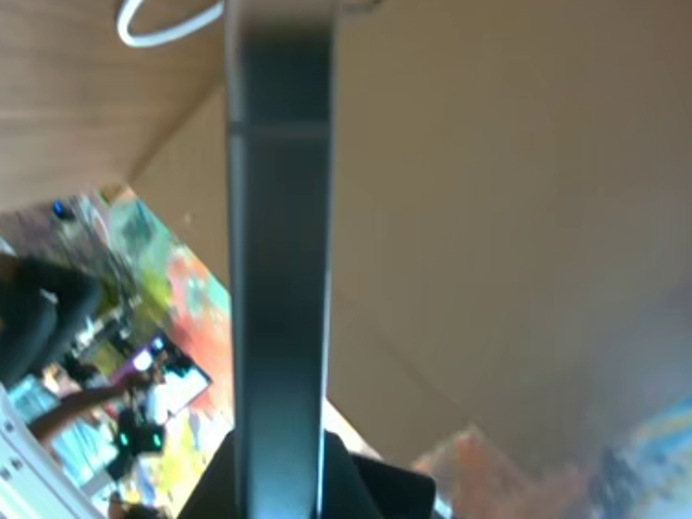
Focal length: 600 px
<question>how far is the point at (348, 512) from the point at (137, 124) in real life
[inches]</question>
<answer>About 29.5 in, straight-line.</answer>
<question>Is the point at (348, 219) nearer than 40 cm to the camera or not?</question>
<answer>Nope</answer>
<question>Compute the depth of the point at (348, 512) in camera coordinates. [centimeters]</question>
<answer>About 6.7 cm.</answer>
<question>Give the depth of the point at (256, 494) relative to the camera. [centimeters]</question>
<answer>It's about 6.2 cm away.</answer>
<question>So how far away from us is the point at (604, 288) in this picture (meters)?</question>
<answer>I'd say 0.862 m.</answer>
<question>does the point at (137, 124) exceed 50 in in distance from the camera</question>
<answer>Nope</answer>
